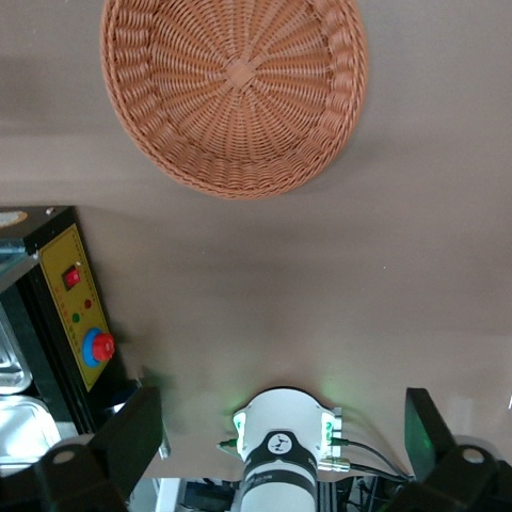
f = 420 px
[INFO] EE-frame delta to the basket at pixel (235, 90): left by 86 millimeters, up by 202 millimeters and forward by 380 millimeters
